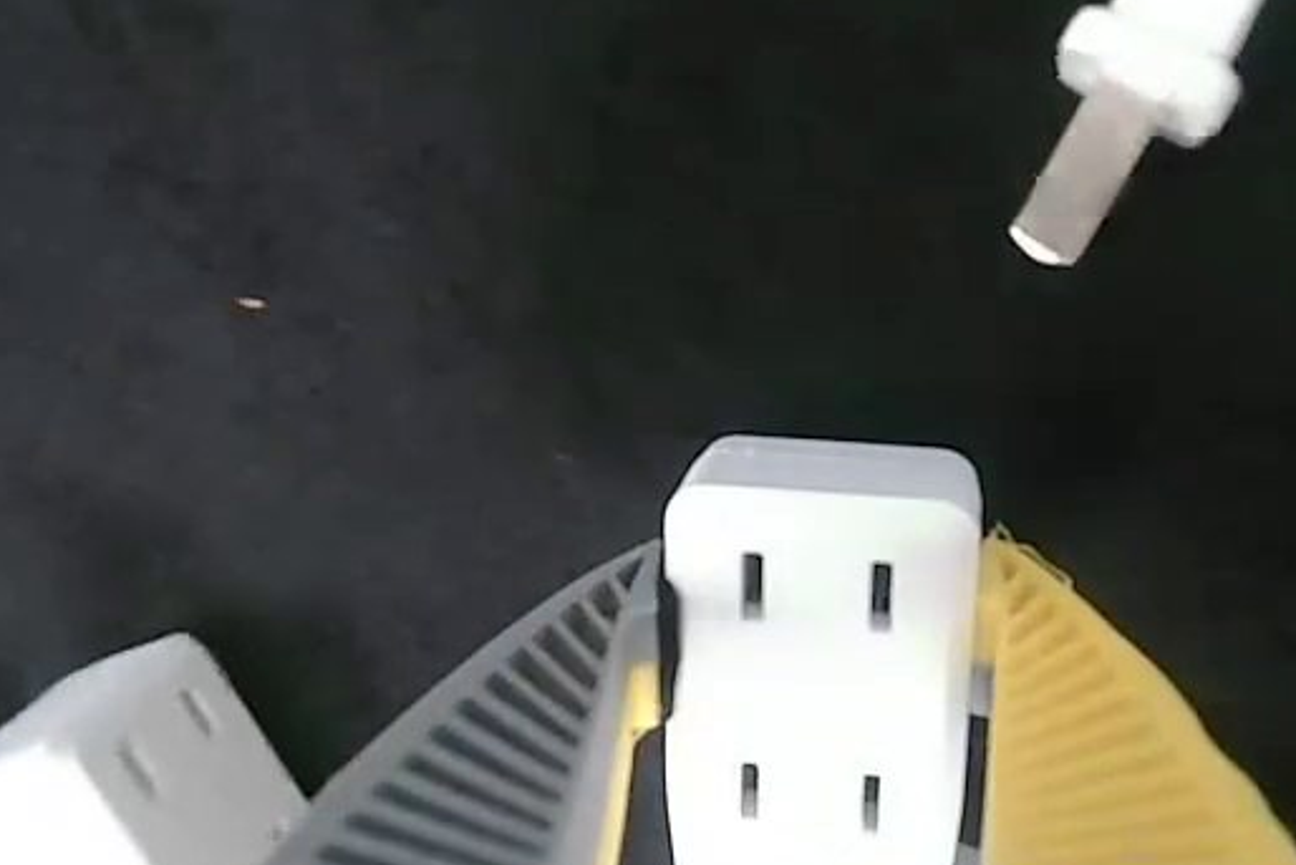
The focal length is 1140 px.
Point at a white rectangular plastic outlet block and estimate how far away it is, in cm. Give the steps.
Pixel: (820, 558)
Edge pixels: (676, 693), (966, 713)
Size in pixels = √((966 − 676)² + (713 − 693)²) = 291 px
True size ≈ 2.9 cm
Distance = focal length × true size / size in pixels = 1140 × 2.9 / 291 = 11.4 cm
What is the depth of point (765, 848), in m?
0.120
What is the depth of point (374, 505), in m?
0.142
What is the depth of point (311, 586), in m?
0.147
